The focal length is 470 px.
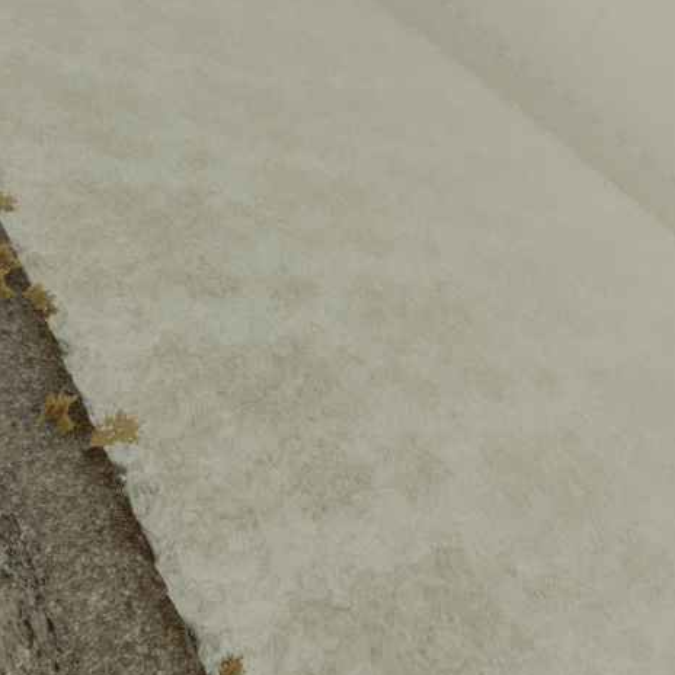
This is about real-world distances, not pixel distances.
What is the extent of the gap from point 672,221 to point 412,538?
22.8m

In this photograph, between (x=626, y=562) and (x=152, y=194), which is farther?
(x=152, y=194)

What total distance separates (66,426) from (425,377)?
7.58 meters

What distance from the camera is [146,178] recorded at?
12.5 metres

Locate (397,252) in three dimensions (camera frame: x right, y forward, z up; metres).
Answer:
(1.92, 14.30, 2.70)

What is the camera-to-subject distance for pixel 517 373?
1279cm

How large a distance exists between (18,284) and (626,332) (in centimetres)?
1734

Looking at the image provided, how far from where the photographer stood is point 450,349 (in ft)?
41.1

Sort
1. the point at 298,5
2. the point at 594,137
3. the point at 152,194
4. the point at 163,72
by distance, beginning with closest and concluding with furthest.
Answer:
1. the point at 152,194
2. the point at 163,72
3. the point at 298,5
4. the point at 594,137

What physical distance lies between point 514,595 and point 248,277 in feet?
29.2

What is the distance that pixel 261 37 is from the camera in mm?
20082

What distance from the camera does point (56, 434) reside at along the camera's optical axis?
7266 mm

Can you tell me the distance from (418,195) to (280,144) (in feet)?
17.2

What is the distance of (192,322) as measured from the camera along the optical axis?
1038 cm

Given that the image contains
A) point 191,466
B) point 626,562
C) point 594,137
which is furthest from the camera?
point 594,137

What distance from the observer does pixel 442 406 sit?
11299 millimetres

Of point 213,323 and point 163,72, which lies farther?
point 163,72

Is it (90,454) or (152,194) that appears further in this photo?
(152,194)

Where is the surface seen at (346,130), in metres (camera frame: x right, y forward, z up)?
(0.40, 17.78, 8.23)

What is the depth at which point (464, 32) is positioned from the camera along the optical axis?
98.6ft

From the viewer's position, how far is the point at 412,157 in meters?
18.2

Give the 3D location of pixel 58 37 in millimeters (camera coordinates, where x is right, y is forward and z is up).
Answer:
(-8993, 14998, 9779)
